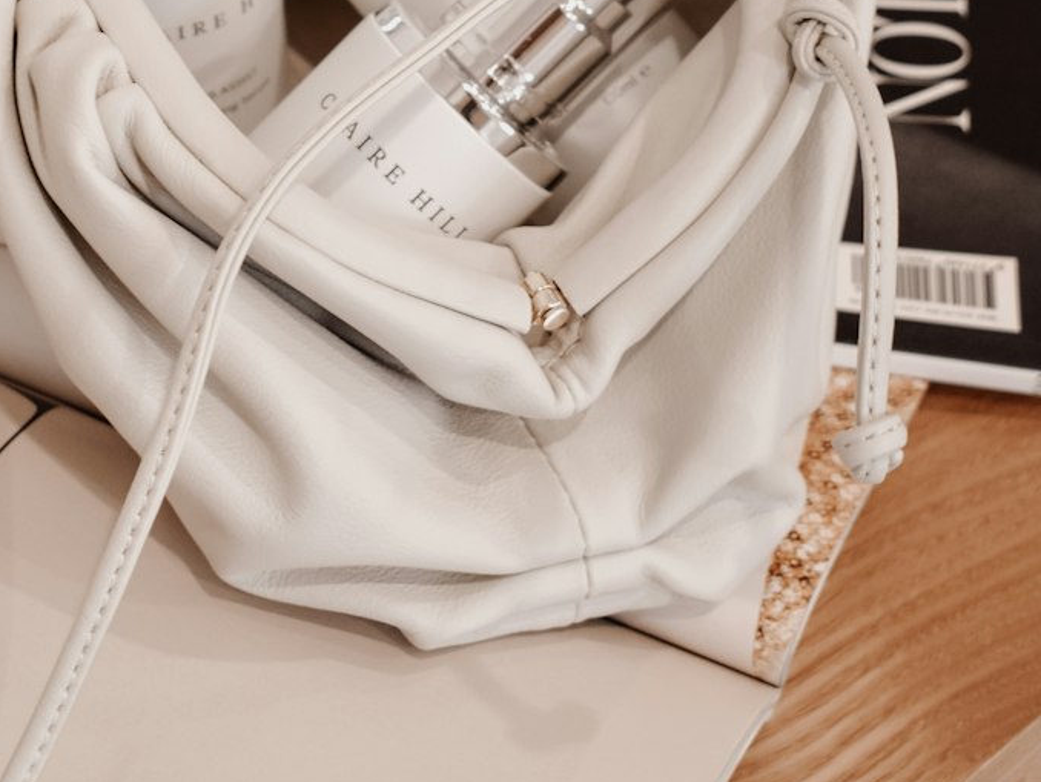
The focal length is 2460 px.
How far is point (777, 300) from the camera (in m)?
0.45
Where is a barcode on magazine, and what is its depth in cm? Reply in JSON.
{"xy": [943, 286], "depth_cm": 51.9}
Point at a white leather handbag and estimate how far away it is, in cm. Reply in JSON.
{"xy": [360, 318], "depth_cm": 42.8}
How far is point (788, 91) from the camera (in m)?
0.44
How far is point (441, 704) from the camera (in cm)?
46.4
